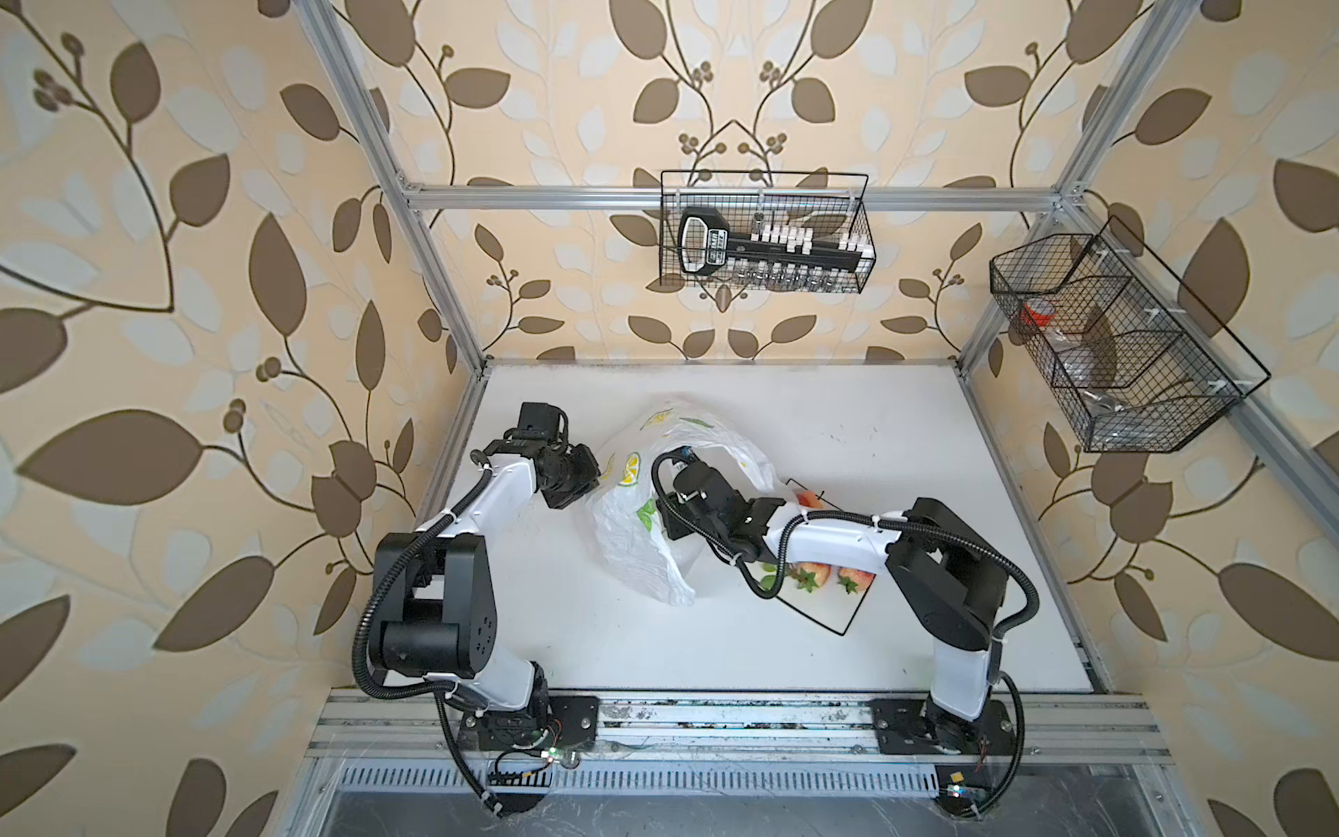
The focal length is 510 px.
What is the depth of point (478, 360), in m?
1.251
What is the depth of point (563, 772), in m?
0.718
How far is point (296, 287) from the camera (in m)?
0.727
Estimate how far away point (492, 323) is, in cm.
119.7
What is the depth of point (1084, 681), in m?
0.794
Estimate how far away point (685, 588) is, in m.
0.710
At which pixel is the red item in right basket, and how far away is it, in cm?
(1038, 311), 89.5 cm
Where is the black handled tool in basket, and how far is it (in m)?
(706, 245), 0.862 m
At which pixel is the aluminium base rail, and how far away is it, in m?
(647, 744), 0.738 m
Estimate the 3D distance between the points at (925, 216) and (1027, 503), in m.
0.611
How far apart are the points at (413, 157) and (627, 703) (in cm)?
98.3
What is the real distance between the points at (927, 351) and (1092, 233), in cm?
44.0
